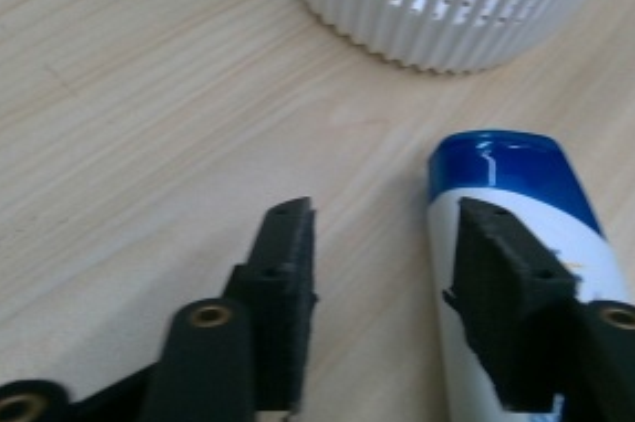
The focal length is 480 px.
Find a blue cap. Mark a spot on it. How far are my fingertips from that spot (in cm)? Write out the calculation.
Where the fingertips would meet: at (383, 237), depth ≈ 11.4 cm
Blue cap: at (514, 162), depth ≈ 14.9 cm
Ahead = object depth - fingertip depth = 14.9 - 11.4 = 3.5 cm
Right of the fingertips ≈ 4.4 cm
Down from the fingertips ≈ -2.1 cm
Straight-line distance = √(ahead² + right² + down²) = √(3.5² + 4.4² + (-2.1)²) = 6.0 cm
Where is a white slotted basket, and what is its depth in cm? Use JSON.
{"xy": [448, 3], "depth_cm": 16.3}
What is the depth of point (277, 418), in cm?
13.7
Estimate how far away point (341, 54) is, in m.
0.198
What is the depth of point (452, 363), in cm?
12.0
